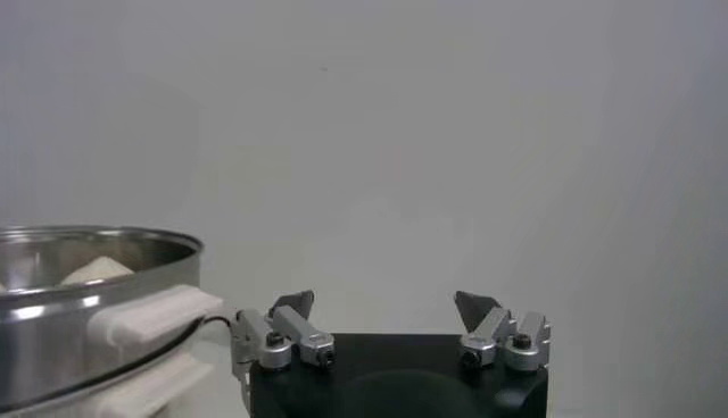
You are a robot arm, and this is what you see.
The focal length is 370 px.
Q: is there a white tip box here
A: nope
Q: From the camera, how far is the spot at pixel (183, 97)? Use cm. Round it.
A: 64
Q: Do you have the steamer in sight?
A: yep
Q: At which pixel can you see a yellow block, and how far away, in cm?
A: not visible
